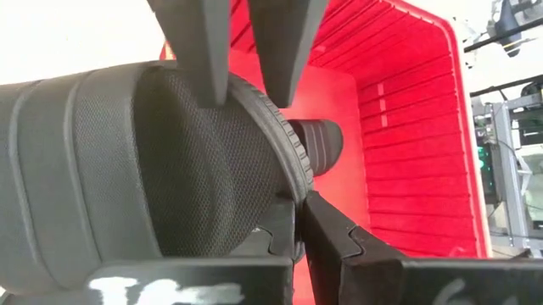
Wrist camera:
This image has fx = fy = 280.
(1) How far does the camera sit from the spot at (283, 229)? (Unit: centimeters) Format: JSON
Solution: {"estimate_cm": 7.2}
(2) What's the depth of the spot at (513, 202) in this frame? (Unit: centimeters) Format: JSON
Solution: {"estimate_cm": 226.0}
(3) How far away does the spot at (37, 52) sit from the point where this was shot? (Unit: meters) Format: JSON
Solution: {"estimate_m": 0.312}
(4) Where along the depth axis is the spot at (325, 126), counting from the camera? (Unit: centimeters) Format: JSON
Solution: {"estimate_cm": 47.0}
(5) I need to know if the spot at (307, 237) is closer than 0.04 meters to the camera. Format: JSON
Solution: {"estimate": false}
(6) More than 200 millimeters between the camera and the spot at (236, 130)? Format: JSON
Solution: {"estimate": false}
